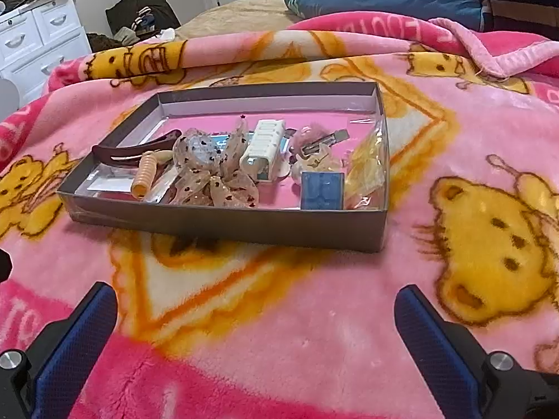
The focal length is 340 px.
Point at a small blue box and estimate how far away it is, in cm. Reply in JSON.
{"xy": [321, 189], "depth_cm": 24.1}
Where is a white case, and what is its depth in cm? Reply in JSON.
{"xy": [267, 149], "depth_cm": 28.9}
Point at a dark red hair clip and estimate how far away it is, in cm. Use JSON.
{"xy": [129, 155], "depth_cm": 35.0}
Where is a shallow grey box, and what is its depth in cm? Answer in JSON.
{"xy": [224, 225], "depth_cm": 25.5}
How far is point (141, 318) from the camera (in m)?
0.22
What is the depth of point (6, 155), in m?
0.47
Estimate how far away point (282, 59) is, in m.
0.57
